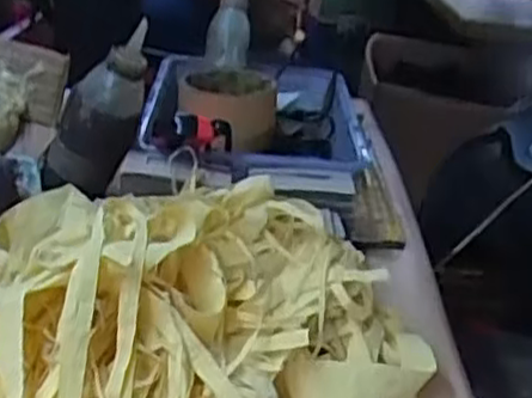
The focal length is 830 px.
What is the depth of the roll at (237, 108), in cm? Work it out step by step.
Opposite edges: (177, 110), (276, 110)
Real size ≈ 8.6 cm
Size in the image = 276 − 177 = 99 px
Distance = focal length × real size ÷ size in the image = 830 × 8.6 ÷ 99 = 72.1 cm
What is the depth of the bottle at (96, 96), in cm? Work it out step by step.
Opposite edges: (144, 17), (80, 190)
Real size ≈ 12.8 cm
Size in the image = √((144 − 80)² + (190 − 17)²) = 184 px
Distance = focal length × real size ÷ size in the image = 830 × 12.8 ÷ 184 = 57.7 cm
